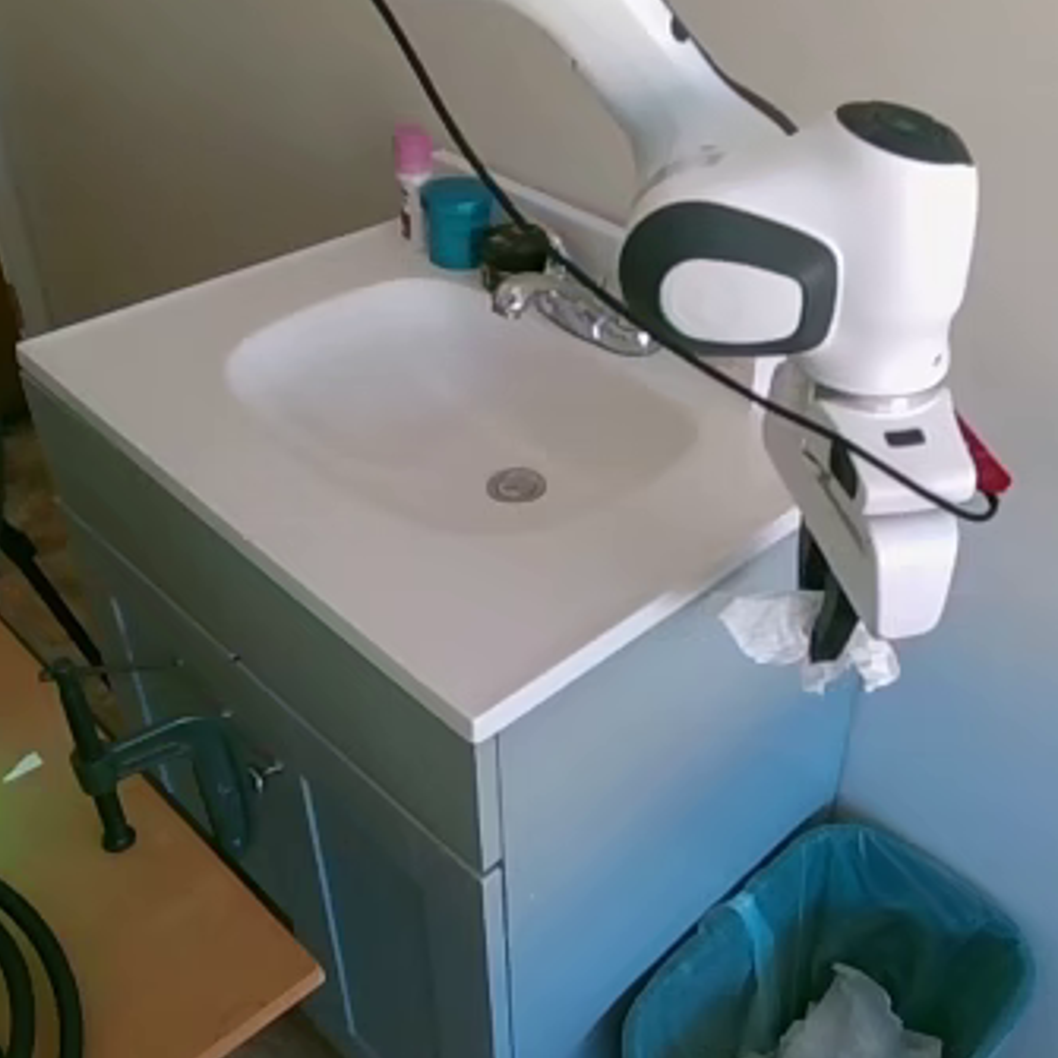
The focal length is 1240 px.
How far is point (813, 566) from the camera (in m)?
0.767
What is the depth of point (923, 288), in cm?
60.5
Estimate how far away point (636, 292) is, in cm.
61.4
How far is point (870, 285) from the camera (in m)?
0.603
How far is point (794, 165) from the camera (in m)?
0.591
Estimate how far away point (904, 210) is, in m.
0.582
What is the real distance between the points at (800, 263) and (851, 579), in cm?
18.8
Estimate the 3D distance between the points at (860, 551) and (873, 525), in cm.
3.8
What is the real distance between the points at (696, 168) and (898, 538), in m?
0.212
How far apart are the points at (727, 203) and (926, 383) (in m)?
0.144
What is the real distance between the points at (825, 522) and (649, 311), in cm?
17.8
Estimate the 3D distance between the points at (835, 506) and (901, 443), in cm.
7.5
